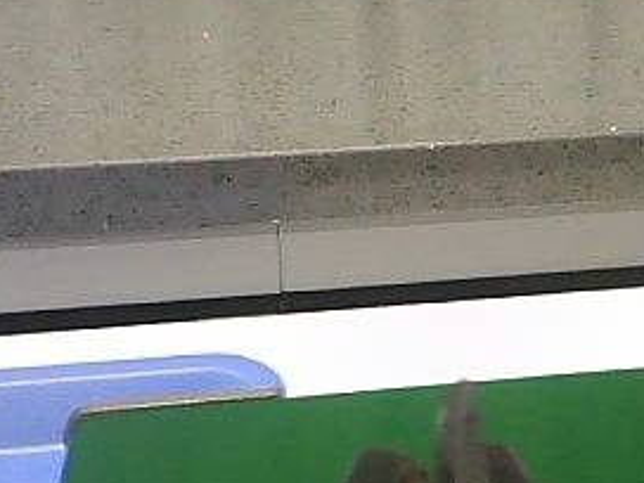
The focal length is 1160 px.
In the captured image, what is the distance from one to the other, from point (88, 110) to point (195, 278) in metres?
0.11

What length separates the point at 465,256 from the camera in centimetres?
62.3

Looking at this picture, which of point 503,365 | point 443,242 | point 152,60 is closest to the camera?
point 503,365

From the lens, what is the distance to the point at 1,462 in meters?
0.53

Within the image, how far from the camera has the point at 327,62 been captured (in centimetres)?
69.8

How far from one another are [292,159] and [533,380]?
0.637ft

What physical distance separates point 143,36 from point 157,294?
8.10 inches

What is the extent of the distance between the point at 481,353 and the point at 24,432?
0.724ft

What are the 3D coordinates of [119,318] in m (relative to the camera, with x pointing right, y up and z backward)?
(-0.108, -0.041, -0.635)

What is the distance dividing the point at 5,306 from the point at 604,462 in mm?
355

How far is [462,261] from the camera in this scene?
24.64 inches

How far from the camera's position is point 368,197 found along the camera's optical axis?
59.6cm

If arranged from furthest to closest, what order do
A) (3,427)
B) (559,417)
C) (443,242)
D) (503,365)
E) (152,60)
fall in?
(152,60)
(443,242)
(503,365)
(3,427)
(559,417)

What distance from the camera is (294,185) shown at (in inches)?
23.26

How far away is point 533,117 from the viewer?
608 millimetres

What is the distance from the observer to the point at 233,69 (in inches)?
27.25

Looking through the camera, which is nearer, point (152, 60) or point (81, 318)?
point (81, 318)

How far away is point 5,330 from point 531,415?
32.3 centimetres

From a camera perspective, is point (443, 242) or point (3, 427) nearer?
point (3, 427)

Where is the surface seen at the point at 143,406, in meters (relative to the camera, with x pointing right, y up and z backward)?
(-0.067, -0.062, -0.444)

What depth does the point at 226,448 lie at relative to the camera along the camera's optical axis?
0.42 meters

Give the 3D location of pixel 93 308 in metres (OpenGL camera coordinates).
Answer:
(-0.121, -0.036, -0.633)

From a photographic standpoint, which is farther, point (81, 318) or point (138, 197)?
point (81, 318)
